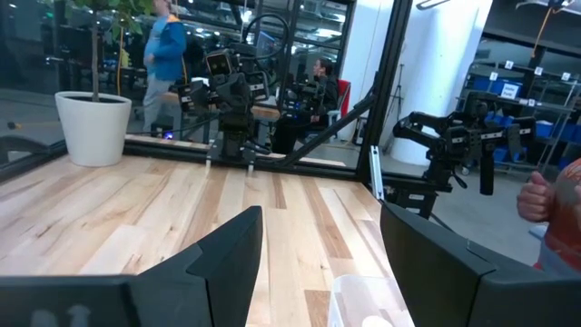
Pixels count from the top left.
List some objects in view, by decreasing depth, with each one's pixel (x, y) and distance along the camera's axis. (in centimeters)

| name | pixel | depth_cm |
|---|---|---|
| blue storage bin | [482, 84] | 399.9 |
| metal shelving rack | [536, 106] | 398.3 |
| blue storage bin | [499, 154] | 78.0 |
| white plant pot | [94, 133] | 58.7 |
| green potted plant | [94, 123] | 58.0 |
| clear plastic container | [355, 301] | 28.3 |

